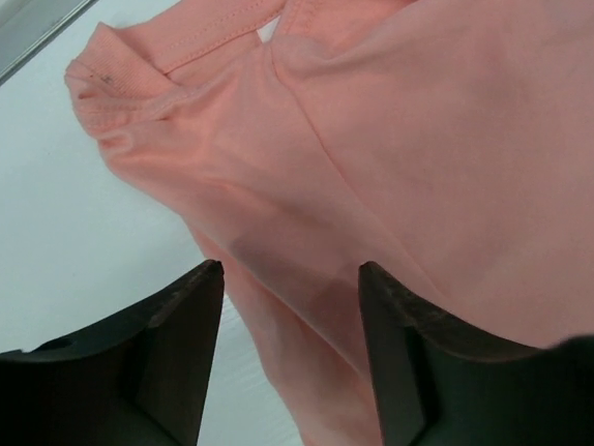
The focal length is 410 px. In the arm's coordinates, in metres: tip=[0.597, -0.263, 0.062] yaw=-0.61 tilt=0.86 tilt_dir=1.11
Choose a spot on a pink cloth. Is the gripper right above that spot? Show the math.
Pink cloth: pixel (428, 122)
Going straight down, the gripper lands at: (300, 257)
Offset right in the picture ~ 0.053 m
Offset up in the picture ~ 0.055 m
Picture right, in the arm's axes = (cos(yaw), sin(yaw)) = (cos(-0.61), sin(-0.61)) = (0.820, -0.573)
Picture up, in the arm's axes = (-sin(yaw), cos(yaw)) = (0.573, 0.820)
Move = offset right * picture right + offset up * picture up = 0.053 * (0.820, -0.573) + 0.055 * (0.573, 0.820) = (0.075, 0.015) m
Target = tip + move = (0.597, -0.263) + (0.075, 0.015) = (0.672, -0.248) m
Distance to move = sqrt(0.075**2 + 0.015**2) = 0.076 m
Lined up (within 0.02 m)? 0.076 >= 0.02, so no
